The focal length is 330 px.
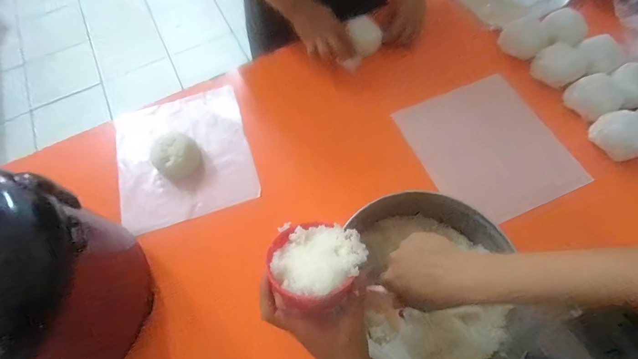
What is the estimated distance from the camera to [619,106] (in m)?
0.573

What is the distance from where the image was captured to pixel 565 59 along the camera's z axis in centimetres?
62.8

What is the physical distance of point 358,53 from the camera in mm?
681

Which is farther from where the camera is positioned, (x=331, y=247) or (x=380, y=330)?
(x=380, y=330)

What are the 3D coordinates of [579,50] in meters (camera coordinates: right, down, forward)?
(0.490, -0.243, 0.619)

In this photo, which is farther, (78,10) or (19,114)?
(78,10)

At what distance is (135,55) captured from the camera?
1.906m

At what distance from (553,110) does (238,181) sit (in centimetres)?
61.2

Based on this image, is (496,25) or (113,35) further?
(113,35)

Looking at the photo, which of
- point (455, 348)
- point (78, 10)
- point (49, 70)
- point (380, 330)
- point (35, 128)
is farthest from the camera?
point (78, 10)

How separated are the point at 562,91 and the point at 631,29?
0.204 meters

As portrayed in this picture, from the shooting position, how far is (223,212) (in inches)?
23.16

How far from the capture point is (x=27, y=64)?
182.8 cm

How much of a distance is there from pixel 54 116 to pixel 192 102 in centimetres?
149.8

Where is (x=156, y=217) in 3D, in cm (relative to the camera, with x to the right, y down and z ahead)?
(-28.6, 6.8, 57.7)

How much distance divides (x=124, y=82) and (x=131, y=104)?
0.431ft

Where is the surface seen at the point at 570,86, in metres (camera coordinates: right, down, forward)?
(0.464, -0.171, 0.608)

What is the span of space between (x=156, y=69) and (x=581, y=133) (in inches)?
70.72

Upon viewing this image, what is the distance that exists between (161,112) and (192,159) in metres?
0.157

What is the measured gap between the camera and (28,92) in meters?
1.735

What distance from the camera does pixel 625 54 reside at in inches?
24.25

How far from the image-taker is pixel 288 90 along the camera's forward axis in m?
0.681

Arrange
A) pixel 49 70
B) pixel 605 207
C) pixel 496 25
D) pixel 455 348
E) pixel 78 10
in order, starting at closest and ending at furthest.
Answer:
pixel 455 348
pixel 605 207
pixel 496 25
pixel 49 70
pixel 78 10
